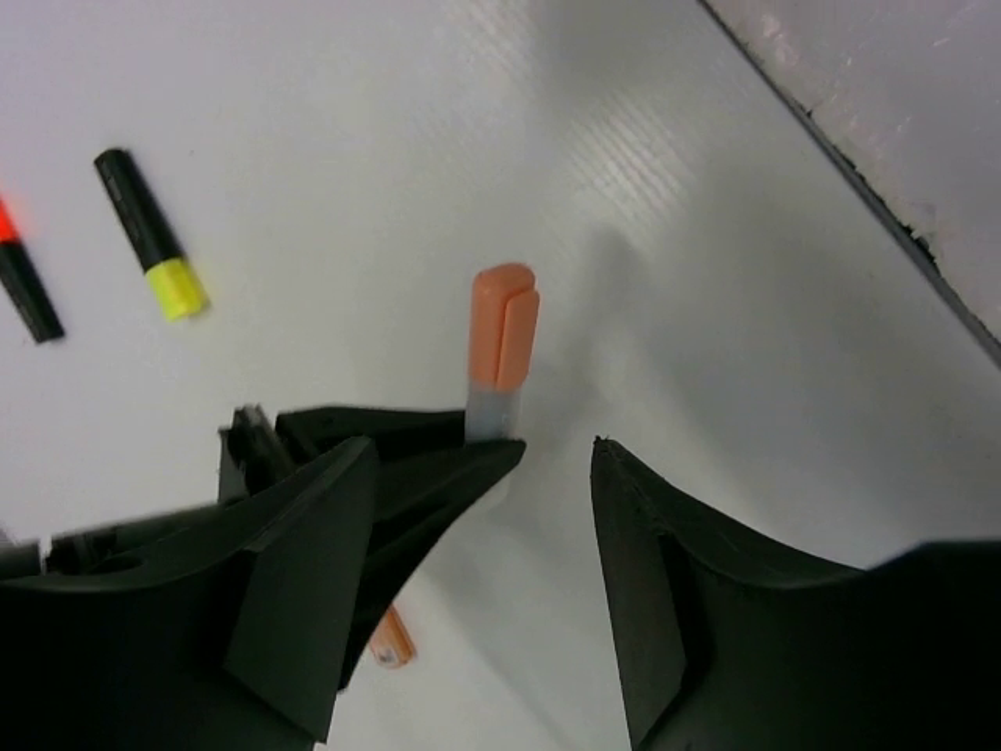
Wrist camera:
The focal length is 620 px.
Tell me the distance between the camera and the orange-capped highlighter near (505, 298). (in cm)
It's roughly 19.8 cm from the lens.
Please check if the orange-capped highlighter near (505, 298)'s width goes beyond 5 cm. (yes/no)
No
What gripper opening do I need for the yellow cap? (in cm)
Approximately 2.6 cm.
Quick one: depth of the yellow cap? (in cm)
Depth: 37.1 cm.
